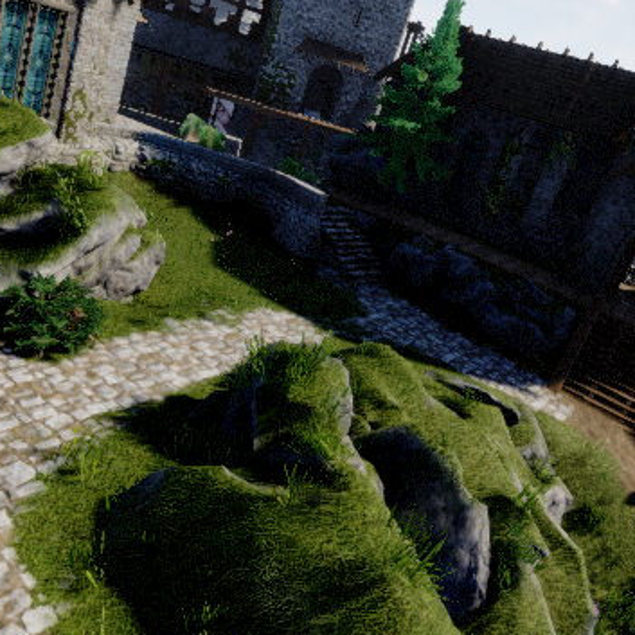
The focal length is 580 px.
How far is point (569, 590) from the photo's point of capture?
11.5 metres

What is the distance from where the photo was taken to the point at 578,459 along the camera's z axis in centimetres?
1621

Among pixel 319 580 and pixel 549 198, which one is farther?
pixel 549 198

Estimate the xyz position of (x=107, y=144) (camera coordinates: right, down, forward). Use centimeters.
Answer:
(-818, -678, 2130)

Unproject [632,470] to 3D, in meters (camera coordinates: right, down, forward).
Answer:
(8.49, 3.94, 16.66)

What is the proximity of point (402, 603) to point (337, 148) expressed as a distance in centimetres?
2387

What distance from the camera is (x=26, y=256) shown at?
11.9 m

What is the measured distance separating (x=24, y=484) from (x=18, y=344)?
3240 mm

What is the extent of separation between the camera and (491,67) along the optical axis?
26.8 metres

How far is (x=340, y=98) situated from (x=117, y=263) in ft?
112

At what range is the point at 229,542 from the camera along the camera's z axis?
734 centimetres

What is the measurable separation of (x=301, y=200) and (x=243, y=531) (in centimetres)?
1692

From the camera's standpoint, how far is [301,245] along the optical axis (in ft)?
72.9

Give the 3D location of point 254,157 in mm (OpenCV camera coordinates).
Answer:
(-4925, -12603, 42984)

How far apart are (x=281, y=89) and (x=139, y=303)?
3196 centimetres

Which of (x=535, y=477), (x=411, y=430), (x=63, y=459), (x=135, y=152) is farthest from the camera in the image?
(x=135, y=152)

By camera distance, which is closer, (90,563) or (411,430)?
(90,563)

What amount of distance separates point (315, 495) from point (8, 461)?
4.29m

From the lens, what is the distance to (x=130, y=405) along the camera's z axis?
34.4ft

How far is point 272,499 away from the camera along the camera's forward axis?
795cm

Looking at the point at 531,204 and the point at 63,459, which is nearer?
the point at 63,459

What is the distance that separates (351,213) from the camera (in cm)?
2470

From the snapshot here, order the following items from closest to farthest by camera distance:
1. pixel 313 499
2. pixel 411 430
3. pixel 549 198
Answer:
pixel 313 499, pixel 411 430, pixel 549 198
